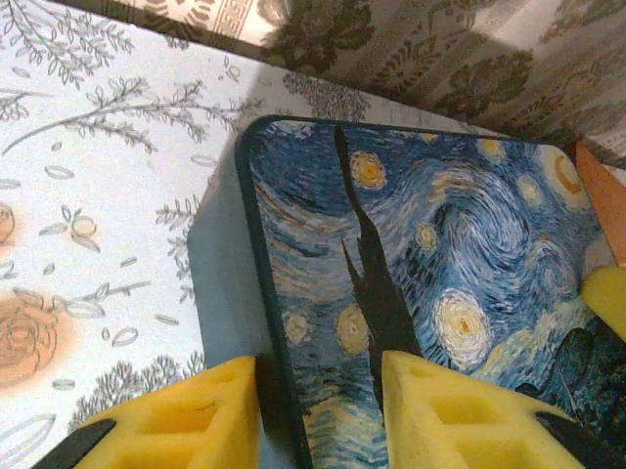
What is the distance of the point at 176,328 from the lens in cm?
14.6

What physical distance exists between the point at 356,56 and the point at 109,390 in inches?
8.59

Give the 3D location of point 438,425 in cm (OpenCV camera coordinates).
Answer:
(1.9, 3.0, 5.9)

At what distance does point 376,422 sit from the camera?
8.9cm

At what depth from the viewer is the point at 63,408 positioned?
0.399 feet

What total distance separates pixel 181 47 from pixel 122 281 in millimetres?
121

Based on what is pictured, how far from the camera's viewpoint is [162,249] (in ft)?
0.502

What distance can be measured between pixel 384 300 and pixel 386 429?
0.031 m

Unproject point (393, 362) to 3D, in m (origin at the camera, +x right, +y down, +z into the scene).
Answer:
(0.016, 0.027, 0.080)

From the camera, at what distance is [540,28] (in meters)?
0.232

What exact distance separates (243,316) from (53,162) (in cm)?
10.5

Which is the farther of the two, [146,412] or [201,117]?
[201,117]

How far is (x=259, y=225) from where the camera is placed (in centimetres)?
8.9

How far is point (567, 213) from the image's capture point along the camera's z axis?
165 millimetres

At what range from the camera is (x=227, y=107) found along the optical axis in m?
0.190

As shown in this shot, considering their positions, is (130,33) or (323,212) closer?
(323,212)

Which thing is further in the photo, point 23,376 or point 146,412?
point 23,376

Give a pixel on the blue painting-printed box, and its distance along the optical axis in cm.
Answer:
(440, 244), 11.9 cm
